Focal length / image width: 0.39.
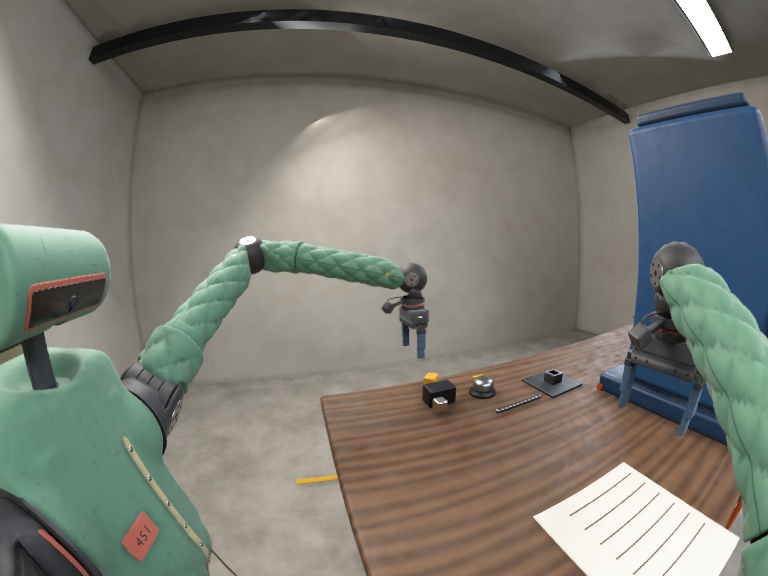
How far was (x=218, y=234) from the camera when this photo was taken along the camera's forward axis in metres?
2.628

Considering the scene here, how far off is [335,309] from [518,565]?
2.867m

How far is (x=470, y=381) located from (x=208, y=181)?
2.916 m

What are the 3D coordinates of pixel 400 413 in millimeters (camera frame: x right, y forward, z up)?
(47, 813, -360)

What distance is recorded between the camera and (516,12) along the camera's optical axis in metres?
1.550

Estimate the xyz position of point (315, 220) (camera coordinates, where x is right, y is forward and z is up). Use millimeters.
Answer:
(-681, 2893, 671)

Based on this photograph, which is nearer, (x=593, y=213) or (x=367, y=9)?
(x=367, y=9)

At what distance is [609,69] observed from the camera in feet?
6.469

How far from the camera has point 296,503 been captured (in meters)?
1.297

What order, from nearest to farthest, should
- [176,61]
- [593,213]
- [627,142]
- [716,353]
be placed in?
[716,353], [176,61], [627,142], [593,213]

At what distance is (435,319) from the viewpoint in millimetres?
3401

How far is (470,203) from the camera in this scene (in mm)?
3359

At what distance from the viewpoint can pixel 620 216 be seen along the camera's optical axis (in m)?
3.222

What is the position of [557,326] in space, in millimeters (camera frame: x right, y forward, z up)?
(2642, 4041, -586)

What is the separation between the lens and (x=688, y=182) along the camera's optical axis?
0.457 m

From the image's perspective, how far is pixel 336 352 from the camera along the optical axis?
3116mm

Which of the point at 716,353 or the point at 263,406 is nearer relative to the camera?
the point at 716,353

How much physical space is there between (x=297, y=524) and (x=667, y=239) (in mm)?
1884

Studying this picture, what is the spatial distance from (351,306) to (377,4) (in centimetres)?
284.7

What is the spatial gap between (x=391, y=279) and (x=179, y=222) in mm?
2729

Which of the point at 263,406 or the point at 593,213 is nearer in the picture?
the point at 263,406

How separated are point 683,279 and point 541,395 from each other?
2.353ft

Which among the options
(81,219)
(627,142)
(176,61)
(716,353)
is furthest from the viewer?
(627,142)
